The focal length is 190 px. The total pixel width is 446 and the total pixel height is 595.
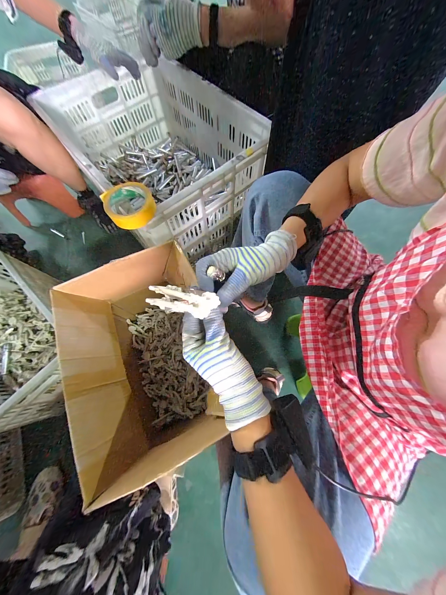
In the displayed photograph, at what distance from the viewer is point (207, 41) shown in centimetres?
51.8

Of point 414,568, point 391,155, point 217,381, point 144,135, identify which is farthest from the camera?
point 144,135

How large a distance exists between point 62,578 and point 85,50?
1.170m

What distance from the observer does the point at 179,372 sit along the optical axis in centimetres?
61.4

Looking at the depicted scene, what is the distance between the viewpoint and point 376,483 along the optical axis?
0.250m

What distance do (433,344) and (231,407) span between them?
0.711 ft

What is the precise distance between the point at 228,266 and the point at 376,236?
0.887m

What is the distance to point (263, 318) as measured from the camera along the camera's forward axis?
0.705 metres

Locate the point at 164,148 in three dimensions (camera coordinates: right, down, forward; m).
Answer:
(-0.266, -0.672, 0.847)

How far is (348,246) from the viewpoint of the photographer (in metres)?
0.387

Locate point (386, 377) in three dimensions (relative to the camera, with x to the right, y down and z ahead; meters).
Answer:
(0.177, 0.086, 0.203)

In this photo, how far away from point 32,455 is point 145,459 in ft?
1.849

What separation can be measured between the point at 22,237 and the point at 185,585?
55.15 inches

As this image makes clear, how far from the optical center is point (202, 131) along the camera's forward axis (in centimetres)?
72.4

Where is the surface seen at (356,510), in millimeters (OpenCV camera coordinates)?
(161, 257, 227)

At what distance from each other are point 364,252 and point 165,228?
0.469m

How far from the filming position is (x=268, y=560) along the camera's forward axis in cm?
18.2

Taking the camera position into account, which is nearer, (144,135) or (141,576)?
(141,576)

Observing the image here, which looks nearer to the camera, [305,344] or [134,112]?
[305,344]

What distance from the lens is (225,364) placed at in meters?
0.216

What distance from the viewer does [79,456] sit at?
29.3cm

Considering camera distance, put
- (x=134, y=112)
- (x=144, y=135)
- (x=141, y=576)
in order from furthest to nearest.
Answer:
(x=144, y=135) > (x=134, y=112) > (x=141, y=576)

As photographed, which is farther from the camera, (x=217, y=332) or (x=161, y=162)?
(x=161, y=162)
